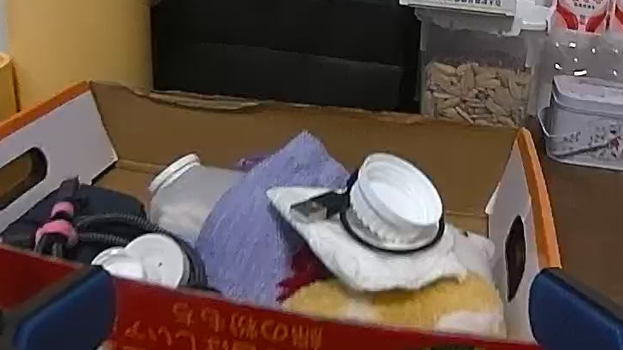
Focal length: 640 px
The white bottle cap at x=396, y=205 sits 26.6 centimetres from the camera.
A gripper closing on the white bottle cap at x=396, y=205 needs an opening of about 4.1 centimetres.
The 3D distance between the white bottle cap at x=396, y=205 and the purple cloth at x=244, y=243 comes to 10.3 centimetres.
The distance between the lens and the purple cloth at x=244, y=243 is 33.2 centimetres.
